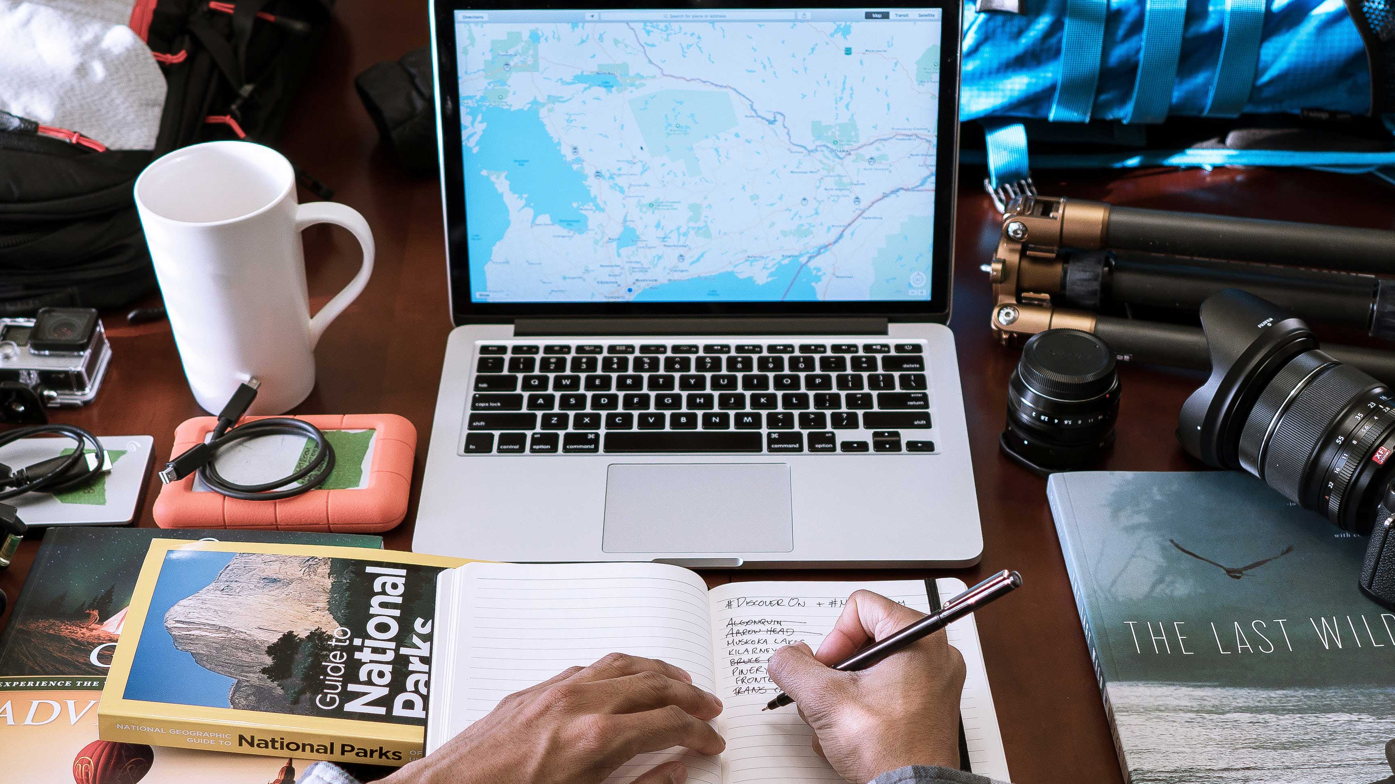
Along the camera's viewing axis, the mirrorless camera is 0.870 m out.
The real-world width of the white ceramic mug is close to 0.121 m.
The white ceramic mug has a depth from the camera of 0.924 m.
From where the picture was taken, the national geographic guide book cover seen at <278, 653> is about 0.836 m away.
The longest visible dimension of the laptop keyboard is 0.263 m.
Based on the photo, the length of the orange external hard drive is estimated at 0.141 m.
